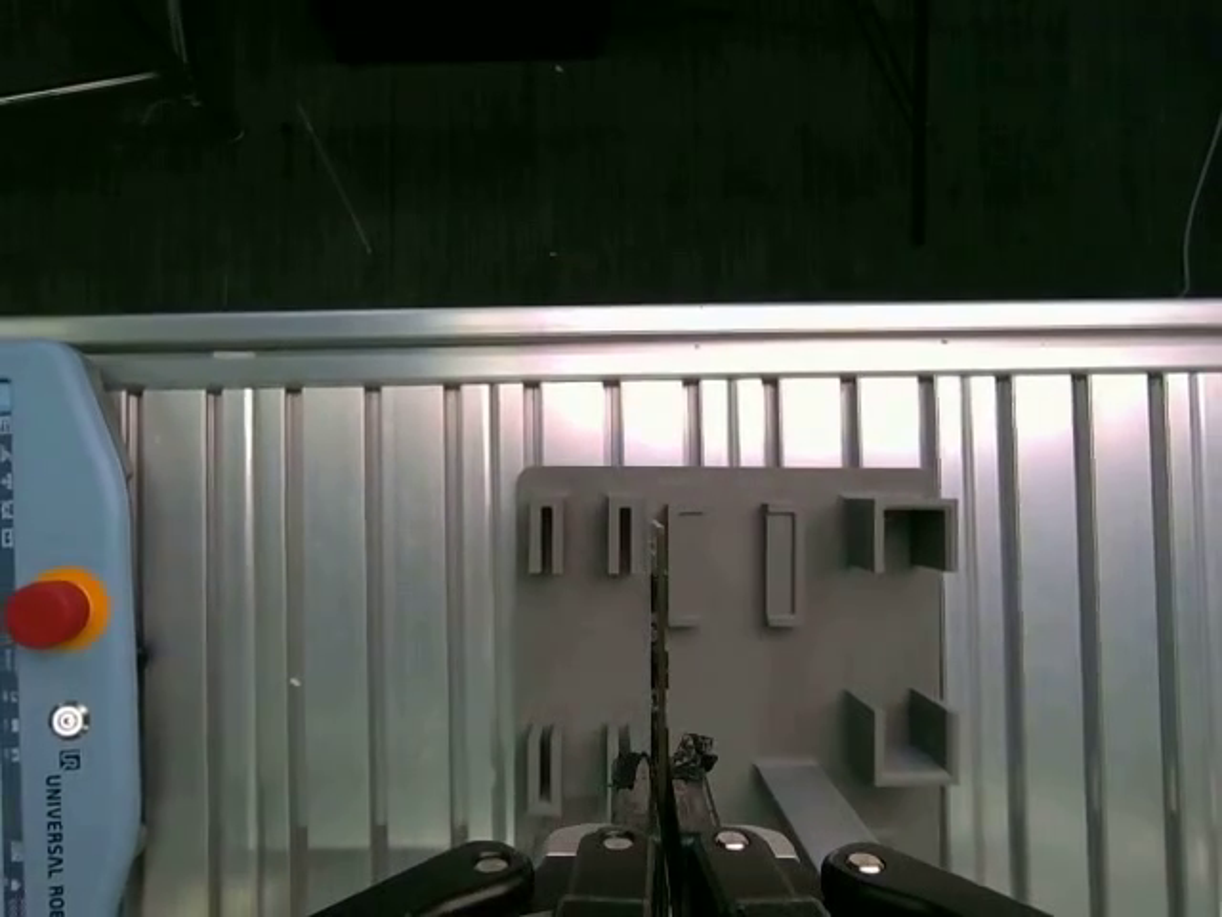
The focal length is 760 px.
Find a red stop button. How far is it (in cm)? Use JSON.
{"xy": [44, 612], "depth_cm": 31.7}
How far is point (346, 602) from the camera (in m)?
0.370
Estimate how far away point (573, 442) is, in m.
0.374
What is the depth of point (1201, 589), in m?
0.378
